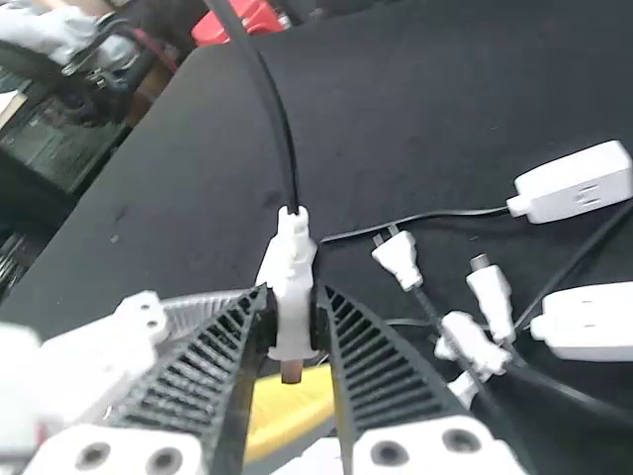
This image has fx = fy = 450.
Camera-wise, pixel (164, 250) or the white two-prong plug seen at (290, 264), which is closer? Closer: the white two-prong plug seen at (290, 264)
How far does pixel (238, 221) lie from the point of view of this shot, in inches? About 16 in from the camera.
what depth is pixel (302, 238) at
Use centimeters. 12 cm.
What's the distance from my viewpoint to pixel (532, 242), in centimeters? Looks like 25 cm.
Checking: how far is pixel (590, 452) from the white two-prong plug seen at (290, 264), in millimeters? Close to 163 mm.
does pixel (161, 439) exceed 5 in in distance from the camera Nope.
